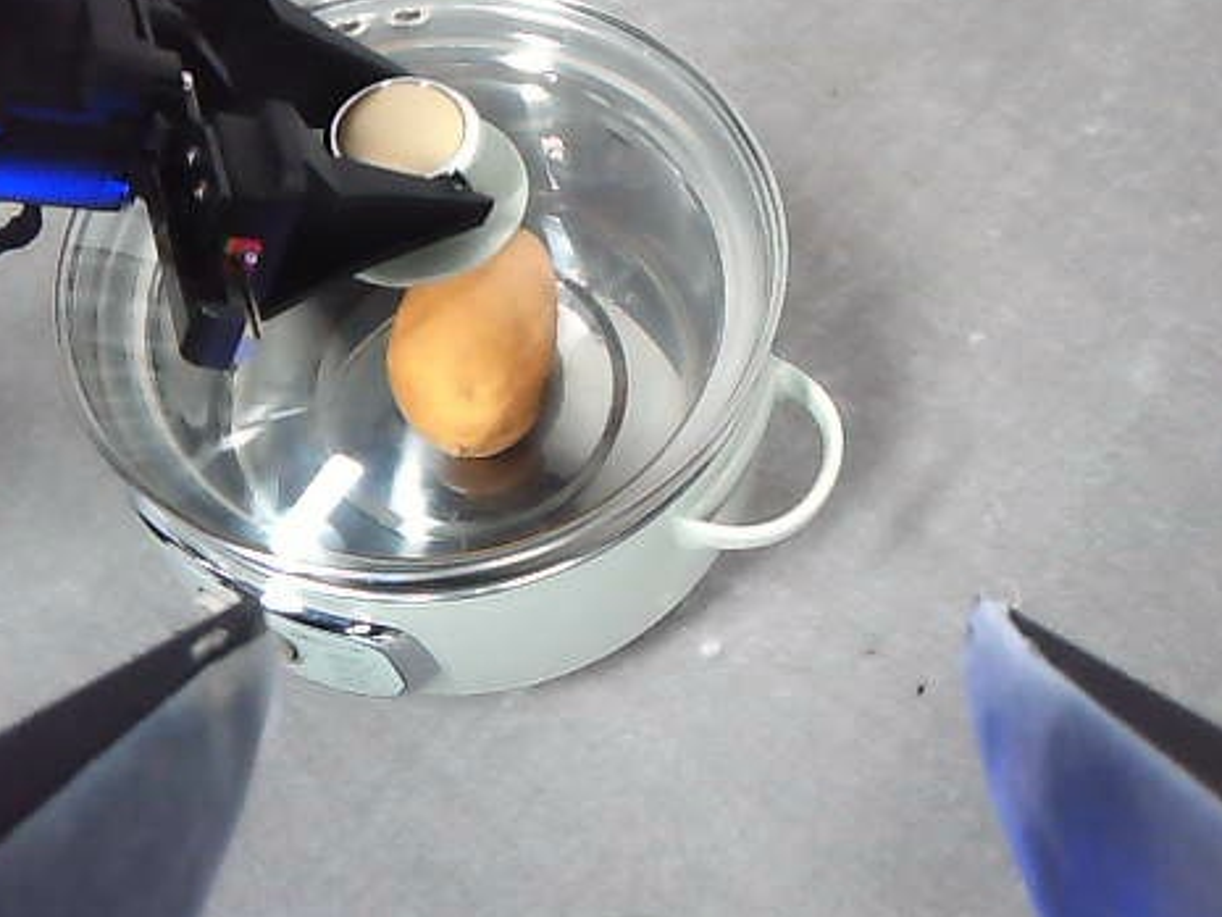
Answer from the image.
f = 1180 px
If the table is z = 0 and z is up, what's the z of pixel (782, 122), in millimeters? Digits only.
0

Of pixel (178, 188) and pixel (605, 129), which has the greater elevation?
pixel (178, 188)

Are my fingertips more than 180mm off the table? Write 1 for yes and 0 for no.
1

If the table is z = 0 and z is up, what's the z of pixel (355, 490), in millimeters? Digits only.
55

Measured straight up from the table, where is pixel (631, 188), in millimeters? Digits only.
106

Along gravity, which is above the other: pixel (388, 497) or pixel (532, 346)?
pixel (532, 346)

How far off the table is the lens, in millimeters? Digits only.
485

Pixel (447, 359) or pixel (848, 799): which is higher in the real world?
pixel (447, 359)

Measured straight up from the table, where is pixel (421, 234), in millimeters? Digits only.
180

